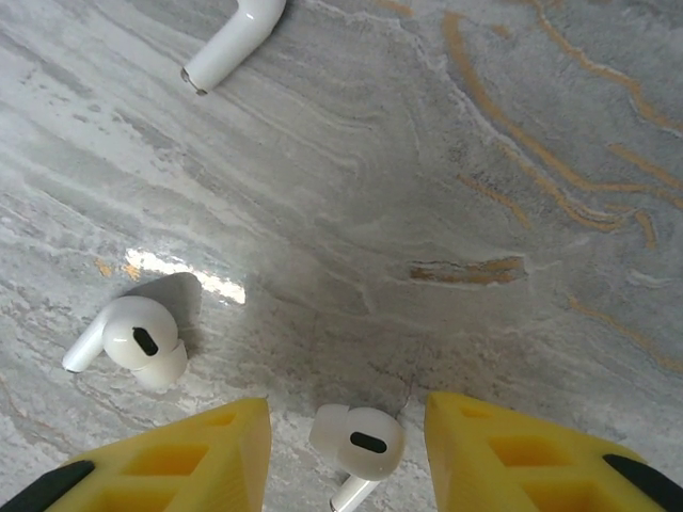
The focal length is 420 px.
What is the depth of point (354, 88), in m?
0.081
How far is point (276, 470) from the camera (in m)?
0.111
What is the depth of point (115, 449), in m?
0.068
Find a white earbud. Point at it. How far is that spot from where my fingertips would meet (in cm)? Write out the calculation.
Where the fingertips would meet: at (347, 414), depth ~ 9.3 cm
White earbud: at (133, 330), depth ~ 8.6 cm
Ahead = object depth - fingertip depth = 8.6 - 9.3 = -0.7 cm
Right of the fingertips ~ -4.5 cm
Down from the fingertips ~ -2.0 cm
Straight-line distance = sqrt(ahead**2 + right**2 + down**2) = sqrt((-0.7)**2 + (-4.5)**2 + (-2.0)**2) = 5.0 cm
